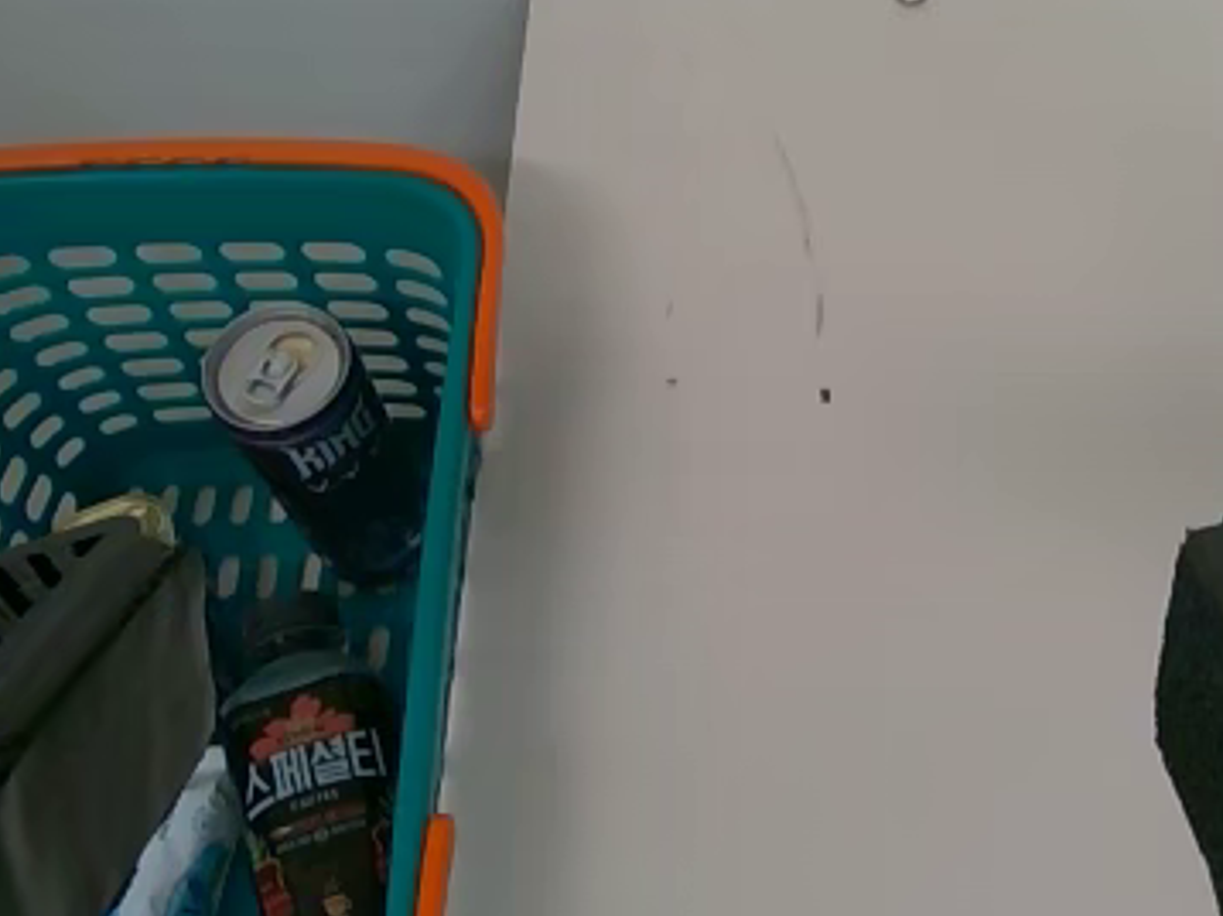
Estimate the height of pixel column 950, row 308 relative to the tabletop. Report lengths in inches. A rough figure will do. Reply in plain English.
Pixel column 950, row 308 is 0 in above the tabletop.
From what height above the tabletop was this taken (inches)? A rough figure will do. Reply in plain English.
The lens's height over the tabletop is 17 in.
